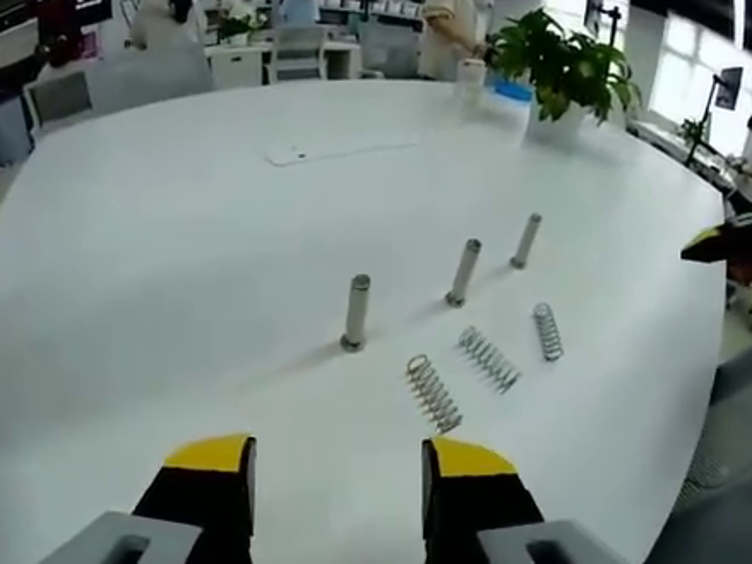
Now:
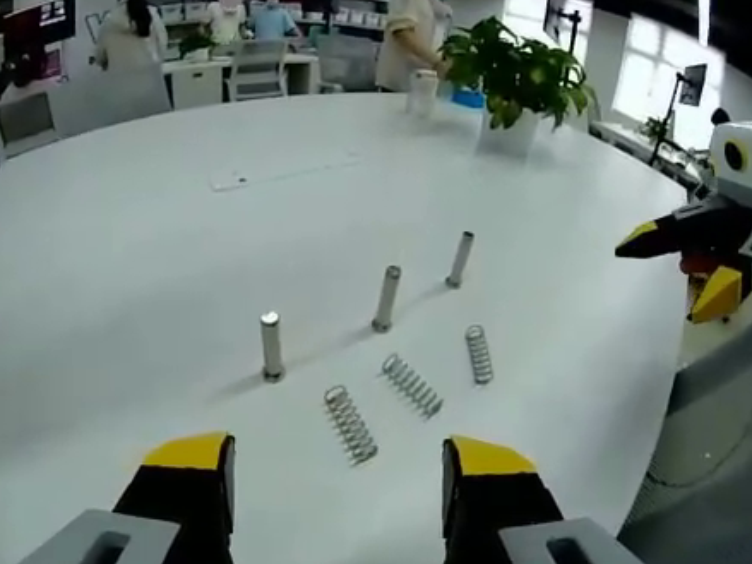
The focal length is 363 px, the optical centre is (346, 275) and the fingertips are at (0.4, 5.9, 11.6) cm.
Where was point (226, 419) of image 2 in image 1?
[294, 393]
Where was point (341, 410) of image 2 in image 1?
[424, 379]
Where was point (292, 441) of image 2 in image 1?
[374, 411]
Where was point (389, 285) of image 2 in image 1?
[469, 258]
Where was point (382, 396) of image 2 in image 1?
[461, 368]
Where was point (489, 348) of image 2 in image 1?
[557, 327]
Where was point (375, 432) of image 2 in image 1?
[458, 402]
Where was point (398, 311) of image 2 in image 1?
[472, 285]
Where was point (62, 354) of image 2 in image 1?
[109, 325]
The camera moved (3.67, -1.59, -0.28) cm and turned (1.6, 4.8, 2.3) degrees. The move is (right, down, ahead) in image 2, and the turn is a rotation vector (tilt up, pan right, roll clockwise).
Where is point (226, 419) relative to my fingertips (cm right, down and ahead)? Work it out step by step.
In image 1: (294, 393)
Lens distortion: too large to triangulate
Depth by eye ≈ 21.6 cm
Right of the camera ≈ -7.8 cm
Down from the camera ≈ 9.4 cm
Offset = (right, down, depth) - fingertips = (-7.8, 9.4, 21.6) - (0.4, 5.9, 11.6) = (-8.2, 3.5, 10.0) cm
Would the fingertips close on that exact spot? no
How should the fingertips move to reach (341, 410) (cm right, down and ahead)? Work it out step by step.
In image 1: (424, 379)
Lens distortion: small
Corrected for the turn = (424, 379) rotated by (-1.6, -4.8, -2.3) degrees = (397, 386)
Shift in x = 397 - 341 = 56 px
Pixels from centre = 397 - 346 = 51 px
Depth = (focal length * move right - pixels from centre * move ahead) / shift = (363 * 3.67 - 51 * (-0.28)) / 56 = (1332.21 - (-14.28)) / 56 = 1346.49 / 56 = 24.0 cm
Right of the camera ≈ -0.3 cm
Down from the camera ≈ 9.3 cm
Offset = (right, down, depth) - fingertips = (-0.3, 9.3, 24.0) - (0.4, 5.9, 11.6) = (-0.7, 3.4, 12.4) cm
Would the fingertips close on that exact spot? no
